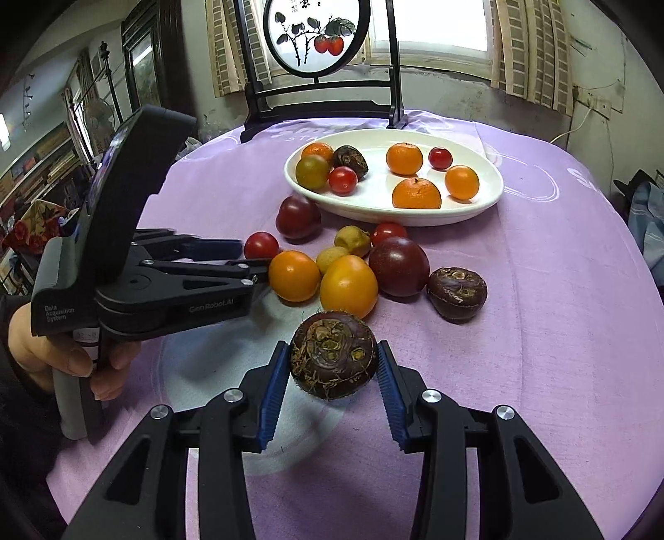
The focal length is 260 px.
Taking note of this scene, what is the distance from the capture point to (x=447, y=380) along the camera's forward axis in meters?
0.132

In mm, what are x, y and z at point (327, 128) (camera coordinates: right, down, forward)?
(-13, -325, 468)

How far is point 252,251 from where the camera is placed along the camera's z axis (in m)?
0.188

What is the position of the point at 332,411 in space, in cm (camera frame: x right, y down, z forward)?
(-0.1, 7.2, 13.0)

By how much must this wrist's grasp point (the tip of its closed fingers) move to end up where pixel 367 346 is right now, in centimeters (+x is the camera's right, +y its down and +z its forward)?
(1.4, -0.9, -1.9)

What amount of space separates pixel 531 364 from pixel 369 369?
0.383ft

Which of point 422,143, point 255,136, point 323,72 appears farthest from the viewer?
point 255,136

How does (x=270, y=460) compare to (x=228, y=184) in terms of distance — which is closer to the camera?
(x=270, y=460)

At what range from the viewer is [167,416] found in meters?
0.059

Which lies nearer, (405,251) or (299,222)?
(405,251)

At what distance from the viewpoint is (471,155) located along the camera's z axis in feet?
0.924

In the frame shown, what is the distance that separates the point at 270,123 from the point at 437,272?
2.040ft

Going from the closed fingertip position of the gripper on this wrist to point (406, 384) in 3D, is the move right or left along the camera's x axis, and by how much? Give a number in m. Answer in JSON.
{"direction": "right", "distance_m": 0.025}

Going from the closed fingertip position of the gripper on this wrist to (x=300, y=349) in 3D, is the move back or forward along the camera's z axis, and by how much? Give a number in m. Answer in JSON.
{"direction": "back", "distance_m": 0.021}

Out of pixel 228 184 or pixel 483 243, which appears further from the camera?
pixel 228 184

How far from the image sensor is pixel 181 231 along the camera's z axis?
10.71 inches

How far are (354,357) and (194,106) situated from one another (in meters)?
1.843

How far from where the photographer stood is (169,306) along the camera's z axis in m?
0.093

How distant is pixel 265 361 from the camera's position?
15.3 cm

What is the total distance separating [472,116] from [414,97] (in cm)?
25.7

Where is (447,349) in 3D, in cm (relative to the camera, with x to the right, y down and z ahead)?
(7.2, 4.2, 14.6)

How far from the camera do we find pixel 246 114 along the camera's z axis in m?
1.162

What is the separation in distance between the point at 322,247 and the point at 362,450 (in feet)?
0.528

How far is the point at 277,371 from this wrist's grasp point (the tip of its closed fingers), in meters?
0.043

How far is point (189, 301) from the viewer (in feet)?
0.333

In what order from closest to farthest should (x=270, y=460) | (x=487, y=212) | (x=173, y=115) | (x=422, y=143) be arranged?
(x=173, y=115), (x=270, y=460), (x=487, y=212), (x=422, y=143)

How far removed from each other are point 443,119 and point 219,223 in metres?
0.518
